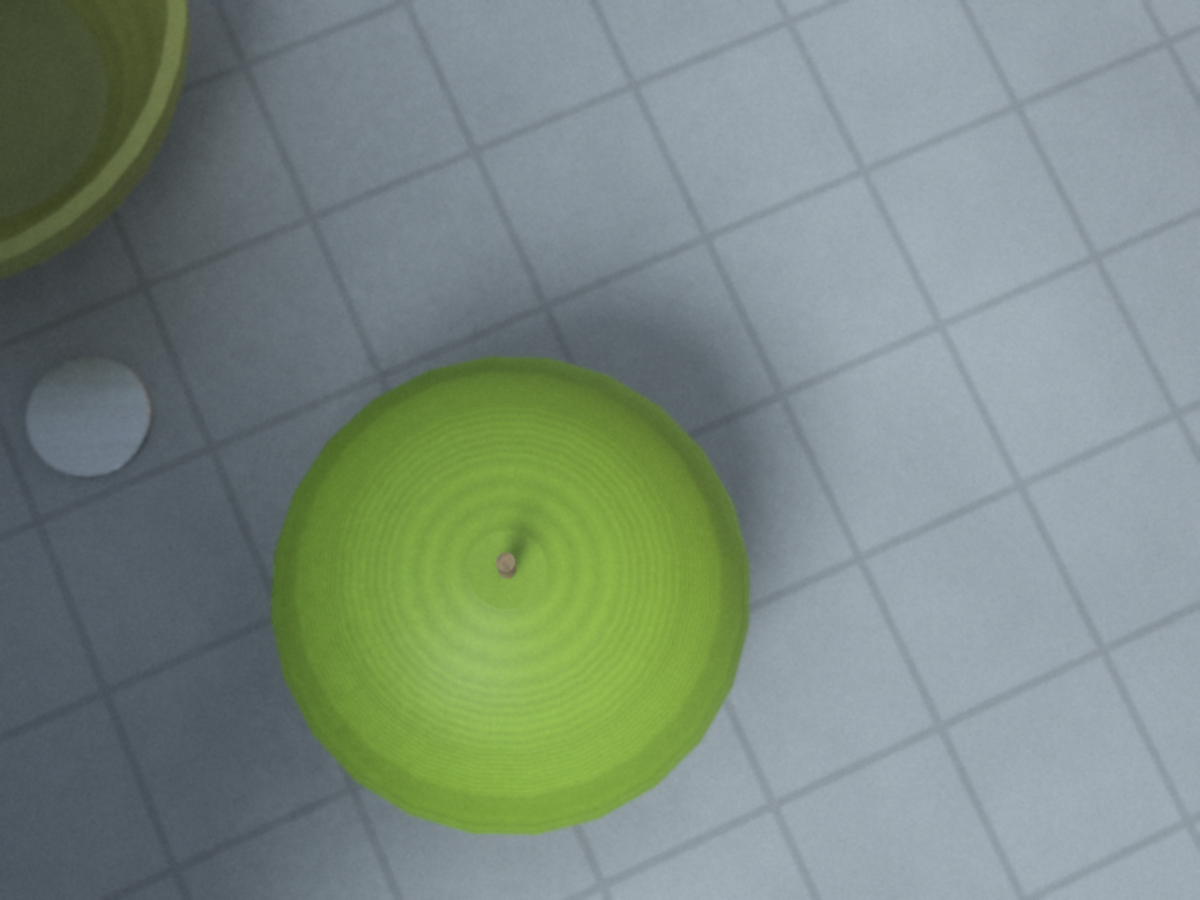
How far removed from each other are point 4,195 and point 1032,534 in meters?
0.200

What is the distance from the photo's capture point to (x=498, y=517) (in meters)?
0.213

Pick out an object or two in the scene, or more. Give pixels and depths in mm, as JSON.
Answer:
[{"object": "coin", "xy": [89, 417], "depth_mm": 281}]

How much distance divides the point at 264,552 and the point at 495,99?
97mm

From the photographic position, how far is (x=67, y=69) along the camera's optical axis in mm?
291

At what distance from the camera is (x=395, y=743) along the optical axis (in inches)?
8.56

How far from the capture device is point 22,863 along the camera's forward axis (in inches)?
10.59

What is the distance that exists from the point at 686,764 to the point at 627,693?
65mm

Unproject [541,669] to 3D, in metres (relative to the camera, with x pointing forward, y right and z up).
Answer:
(0.211, -0.008, -0.030)

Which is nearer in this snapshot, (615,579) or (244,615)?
(615,579)

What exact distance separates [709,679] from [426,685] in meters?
0.042

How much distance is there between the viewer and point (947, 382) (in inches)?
11.42

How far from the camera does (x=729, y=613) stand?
228 mm

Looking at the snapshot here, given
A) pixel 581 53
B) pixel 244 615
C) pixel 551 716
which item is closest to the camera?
pixel 551 716

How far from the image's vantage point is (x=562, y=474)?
216 millimetres

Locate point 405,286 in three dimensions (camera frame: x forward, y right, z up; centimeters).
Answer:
(29.0, -3.6, 3.1)

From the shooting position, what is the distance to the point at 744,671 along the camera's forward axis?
279 mm

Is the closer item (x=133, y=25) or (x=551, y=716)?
(x=551, y=716)
